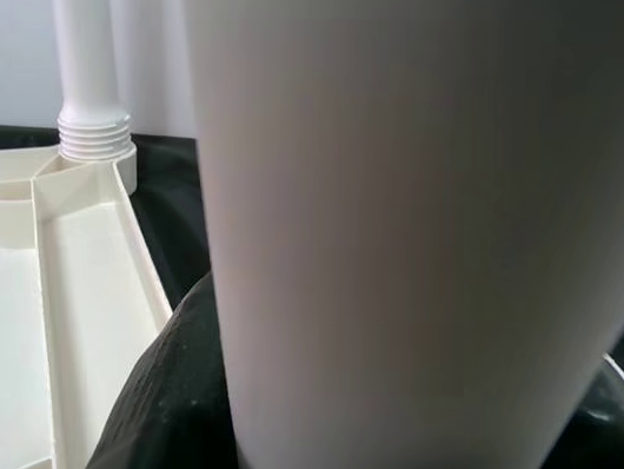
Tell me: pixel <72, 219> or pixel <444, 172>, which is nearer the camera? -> pixel <444, 172>
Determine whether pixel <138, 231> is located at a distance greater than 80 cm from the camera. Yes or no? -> no
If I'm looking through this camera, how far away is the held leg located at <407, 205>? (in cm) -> roughly 4.6 cm
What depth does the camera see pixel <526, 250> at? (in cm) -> roughly 4.8 cm
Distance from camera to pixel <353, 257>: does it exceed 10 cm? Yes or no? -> no
